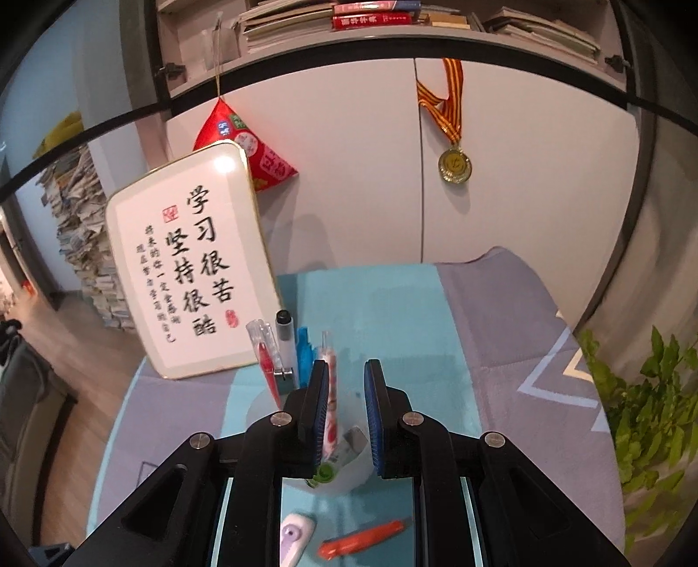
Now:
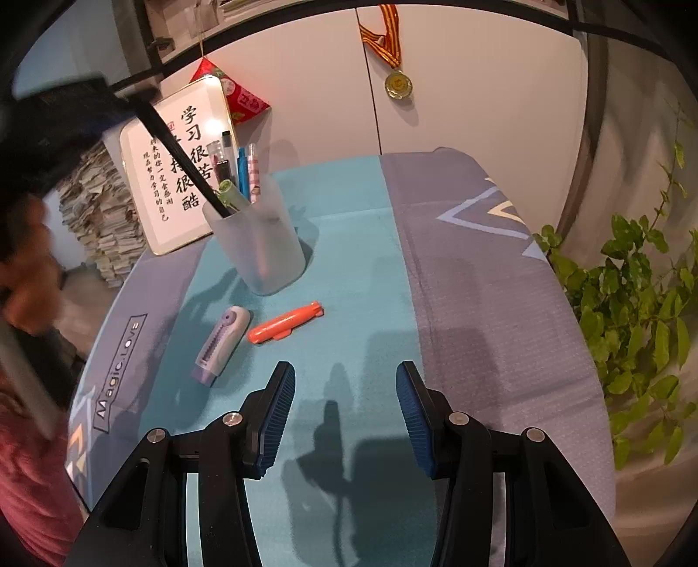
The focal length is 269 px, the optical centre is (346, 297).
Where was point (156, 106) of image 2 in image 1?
[154, 174]
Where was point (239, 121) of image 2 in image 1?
[260, 188]
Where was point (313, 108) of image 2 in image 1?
[350, 182]
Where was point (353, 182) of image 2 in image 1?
[414, 317]
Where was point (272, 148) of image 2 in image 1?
[296, 223]
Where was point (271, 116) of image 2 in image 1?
[298, 184]
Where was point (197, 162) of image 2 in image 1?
[212, 275]
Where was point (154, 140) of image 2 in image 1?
[150, 228]
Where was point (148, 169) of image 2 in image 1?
[145, 269]
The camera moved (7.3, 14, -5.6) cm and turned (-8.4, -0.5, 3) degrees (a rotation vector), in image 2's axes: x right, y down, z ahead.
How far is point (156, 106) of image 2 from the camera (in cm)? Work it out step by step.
Match in image 1: (154, 174)
Lens distortion: too large to triangulate
Estimated depth ≈ 25.0 cm
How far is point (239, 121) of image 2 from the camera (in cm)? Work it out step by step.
Match in image 1: (260, 188)
Lens distortion: too large to triangulate
Estimated depth ≈ 47.4 cm
